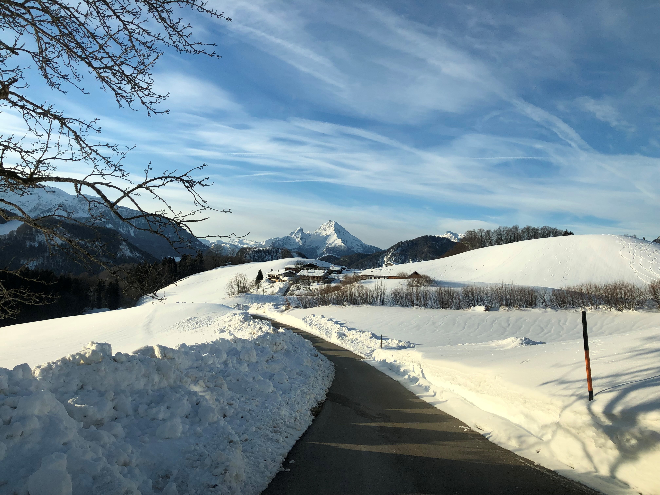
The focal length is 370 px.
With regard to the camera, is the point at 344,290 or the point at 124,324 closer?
the point at 124,324

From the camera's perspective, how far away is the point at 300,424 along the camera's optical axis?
263 inches

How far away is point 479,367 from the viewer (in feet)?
27.7

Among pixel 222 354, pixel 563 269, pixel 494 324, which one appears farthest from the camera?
pixel 563 269

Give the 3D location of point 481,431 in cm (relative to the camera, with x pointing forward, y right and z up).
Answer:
(646, 268, -325)

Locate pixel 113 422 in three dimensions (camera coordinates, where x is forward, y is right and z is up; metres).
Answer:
(4.75, -2.81, -2.26)

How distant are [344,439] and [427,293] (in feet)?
146

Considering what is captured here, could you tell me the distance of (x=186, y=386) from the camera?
6.54m

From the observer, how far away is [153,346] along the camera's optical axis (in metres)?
7.70

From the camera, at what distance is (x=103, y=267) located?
4840 mm

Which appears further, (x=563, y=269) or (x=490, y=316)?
(x=563, y=269)

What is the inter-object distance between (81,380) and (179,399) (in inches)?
56.5

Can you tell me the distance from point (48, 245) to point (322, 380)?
7.80m

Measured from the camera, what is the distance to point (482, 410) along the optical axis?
7.36 m

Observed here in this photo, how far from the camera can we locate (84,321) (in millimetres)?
34875

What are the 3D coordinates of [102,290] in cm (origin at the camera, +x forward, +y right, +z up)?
(7712, -4790, -899)

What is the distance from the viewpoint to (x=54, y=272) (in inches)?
3014

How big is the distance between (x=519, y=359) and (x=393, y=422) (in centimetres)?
342

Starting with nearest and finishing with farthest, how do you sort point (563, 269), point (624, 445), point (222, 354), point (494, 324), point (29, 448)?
1. point (29, 448)
2. point (624, 445)
3. point (222, 354)
4. point (494, 324)
5. point (563, 269)

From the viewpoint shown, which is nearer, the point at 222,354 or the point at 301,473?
the point at 301,473

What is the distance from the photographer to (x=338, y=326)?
2669 cm

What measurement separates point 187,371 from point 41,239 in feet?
11.6

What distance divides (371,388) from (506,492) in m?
5.94
